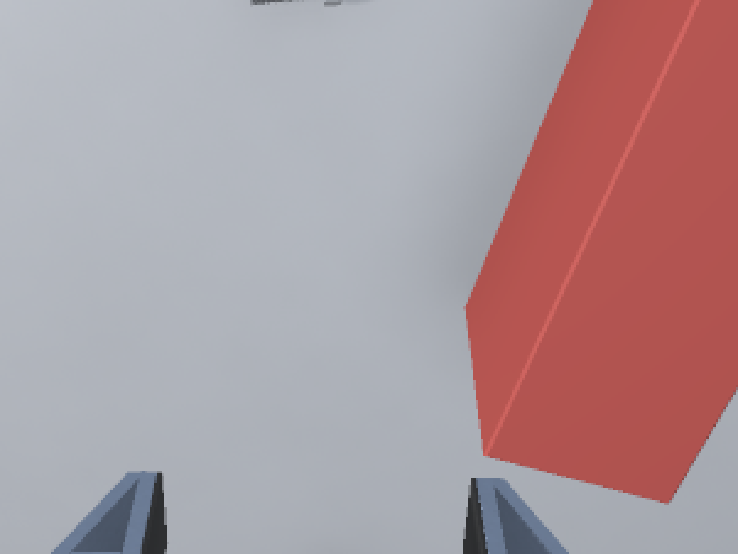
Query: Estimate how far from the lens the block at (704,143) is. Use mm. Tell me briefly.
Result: Along the camera's viewing axis, the block at (704,143) is 280 mm out.
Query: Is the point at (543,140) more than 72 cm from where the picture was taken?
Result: No.
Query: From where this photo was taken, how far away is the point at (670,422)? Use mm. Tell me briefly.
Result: Looking through the camera, the point at (670,422) is about 321 mm away.
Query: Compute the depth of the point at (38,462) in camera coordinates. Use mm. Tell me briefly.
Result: Along the camera's viewing axis, the point at (38,462) is 439 mm out.
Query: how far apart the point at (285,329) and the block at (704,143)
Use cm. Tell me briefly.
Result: distance from the point at (285,329) to the block at (704,143) is roughly 17.8 cm
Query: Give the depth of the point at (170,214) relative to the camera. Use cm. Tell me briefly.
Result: The point at (170,214) has a depth from the camera of 38.6 cm.
